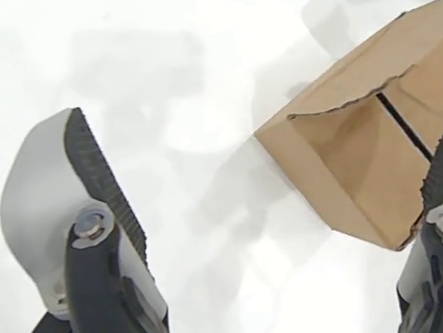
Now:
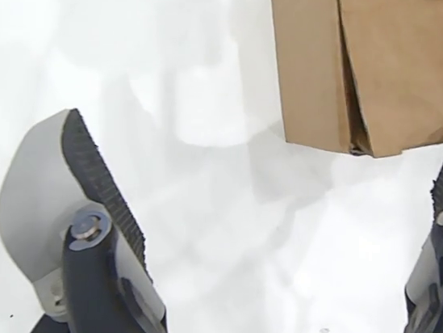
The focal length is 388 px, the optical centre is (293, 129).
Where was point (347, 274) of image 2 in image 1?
[307, 331]
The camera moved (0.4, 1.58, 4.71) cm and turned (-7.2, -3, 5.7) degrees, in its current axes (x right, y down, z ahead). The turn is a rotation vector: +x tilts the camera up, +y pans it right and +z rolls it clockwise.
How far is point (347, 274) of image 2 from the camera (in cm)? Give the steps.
Match in image 1: (307, 331)
Lens distortion: small
Without the rotation = (307, 331) rotated by (7.2, 3, -5.7) degrees = (343, 270)
Parallax in x = 343 - 347 = -4 px, too small to triangulate
Estimated depth: about 20.9 cm
